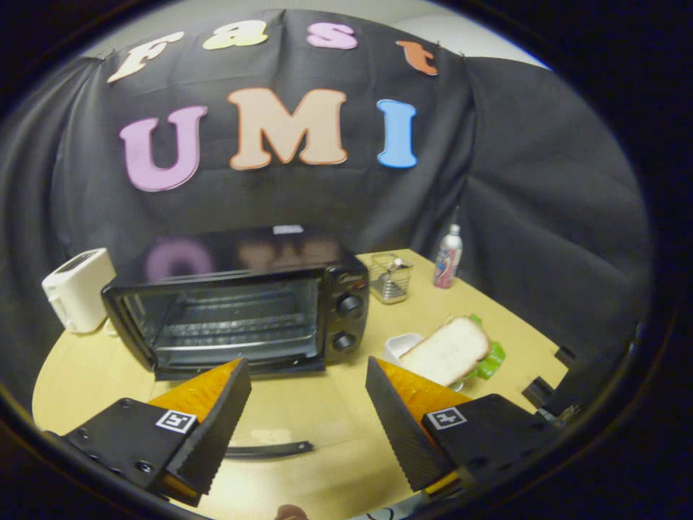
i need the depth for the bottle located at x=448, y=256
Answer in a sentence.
In camera coordinates, the bottle located at x=448, y=256 has a depth of 596 millimetres.

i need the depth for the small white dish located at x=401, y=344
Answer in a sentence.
In camera coordinates, the small white dish located at x=401, y=344 has a depth of 372 millimetres.

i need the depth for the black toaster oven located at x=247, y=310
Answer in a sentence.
In camera coordinates, the black toaster oven located at x=247, y=310 has a depth of 402 millimetres.

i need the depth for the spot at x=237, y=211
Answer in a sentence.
In camera coordinates, the spot at x=237, y=211 has a depth of 634 millimetres.

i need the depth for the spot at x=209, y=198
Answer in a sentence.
In camera coordinates, the spot at x=209, y=198 has a depth of 581 millimetres.

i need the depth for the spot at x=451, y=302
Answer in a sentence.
In camera coordinates, the spot at x=451, y=302 has a depth of 557 millimetres.

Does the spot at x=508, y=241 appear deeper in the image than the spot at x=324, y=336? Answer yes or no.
Yes.

